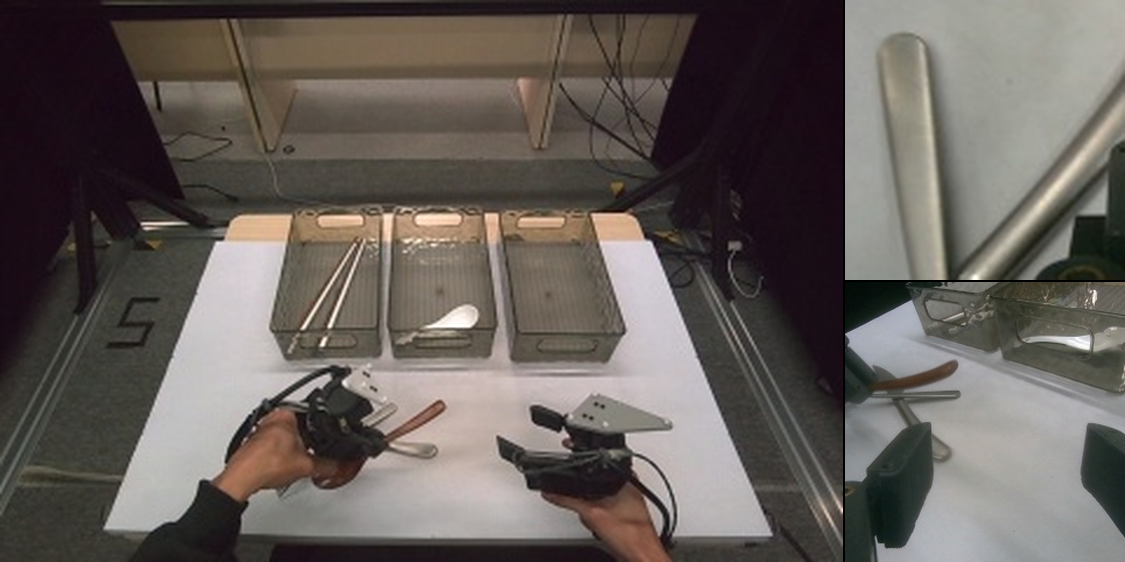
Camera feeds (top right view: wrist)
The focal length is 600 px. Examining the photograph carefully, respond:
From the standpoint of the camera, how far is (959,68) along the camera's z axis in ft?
0.551

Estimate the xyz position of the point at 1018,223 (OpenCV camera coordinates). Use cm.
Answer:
(0.9, 2.1, 15.6)

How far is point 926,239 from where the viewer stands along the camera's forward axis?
158 mm

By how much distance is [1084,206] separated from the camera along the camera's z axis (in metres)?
0.155

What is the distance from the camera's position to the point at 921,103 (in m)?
0.167

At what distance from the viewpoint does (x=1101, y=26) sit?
6.49 inches

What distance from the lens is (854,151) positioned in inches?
6.59

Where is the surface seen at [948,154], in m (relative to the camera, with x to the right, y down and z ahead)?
(-0.008, 0.004, 0.164)

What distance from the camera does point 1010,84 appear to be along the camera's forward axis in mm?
165

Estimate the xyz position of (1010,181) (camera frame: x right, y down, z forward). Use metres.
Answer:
(0.007, 0.011, 0.160)

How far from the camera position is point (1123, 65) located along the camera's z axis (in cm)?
16.2

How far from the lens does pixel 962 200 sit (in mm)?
161
